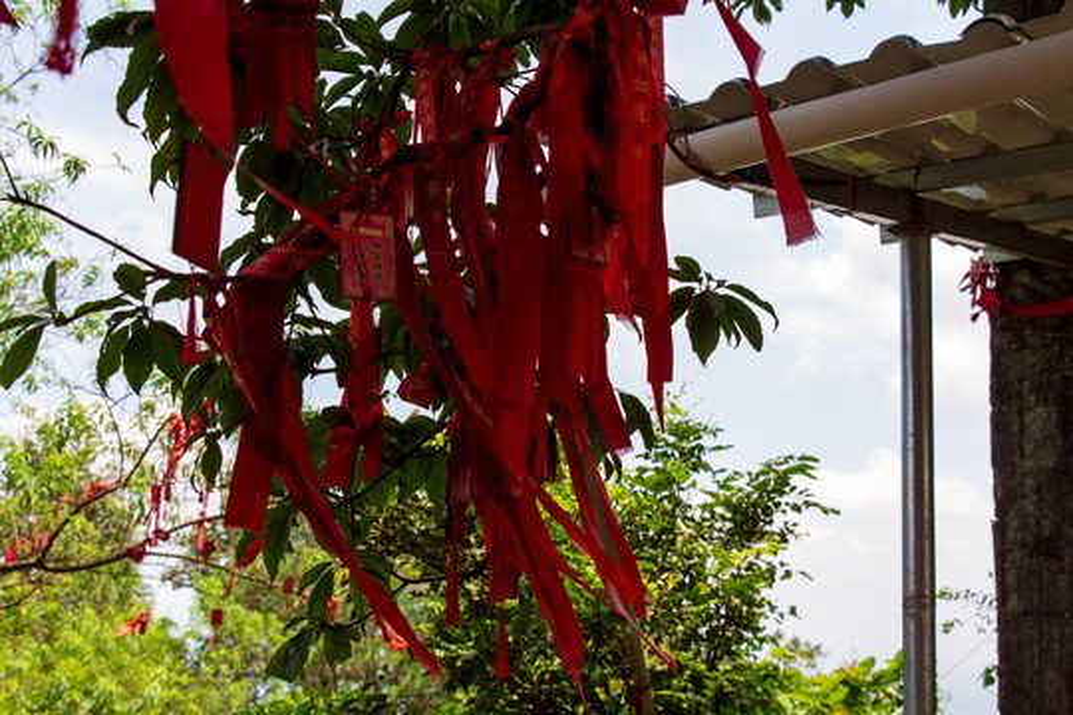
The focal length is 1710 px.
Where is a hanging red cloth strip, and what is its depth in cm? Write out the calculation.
Position in the image: (281, 414)
Edges: (245, 271), (432, 672)
Apparent size = sqrt((432 - 245)**2 + (672 - 271)**2) = 442 px
Real size ~ 40.6 cm
Distance = focal length * real size / apparent size = 1710 * 40.6 / 442 = 157.1 cm
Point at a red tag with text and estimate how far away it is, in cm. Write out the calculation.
Position in the image: (199, 207)
Edges: (197, 265), (201, 145)
Apparent size = sqrt((201 - 197)**2 + (265 - 145)**2) = 120 px
Real size ~ 10.4 cm
Distance = focal length * real size / apparent size = 1710 * 10.4 / 120 = 148.2 cm
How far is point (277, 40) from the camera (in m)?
1.737
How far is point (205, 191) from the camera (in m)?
1.485
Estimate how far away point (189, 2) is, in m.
1.182
